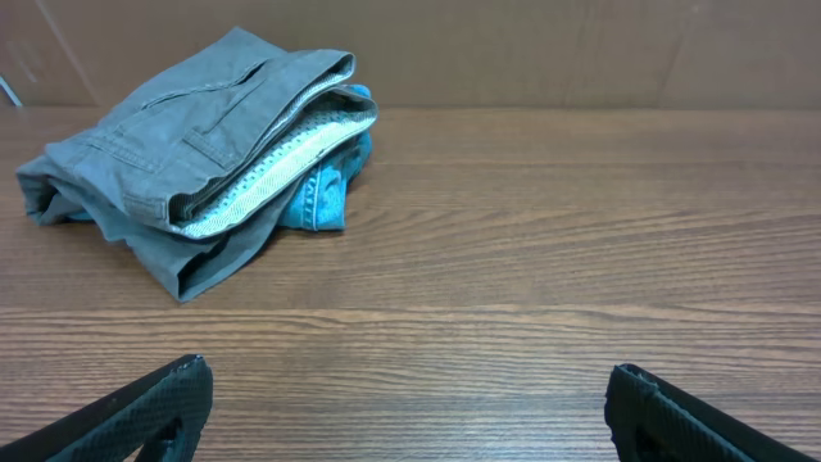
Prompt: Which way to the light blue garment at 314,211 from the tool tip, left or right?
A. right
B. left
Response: B

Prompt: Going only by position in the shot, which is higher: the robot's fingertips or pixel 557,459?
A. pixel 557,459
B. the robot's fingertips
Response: B

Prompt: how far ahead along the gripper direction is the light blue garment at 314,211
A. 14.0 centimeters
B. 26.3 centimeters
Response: B

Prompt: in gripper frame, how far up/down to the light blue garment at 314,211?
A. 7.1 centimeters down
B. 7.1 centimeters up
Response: A

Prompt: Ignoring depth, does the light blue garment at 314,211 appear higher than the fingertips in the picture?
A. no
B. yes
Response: B

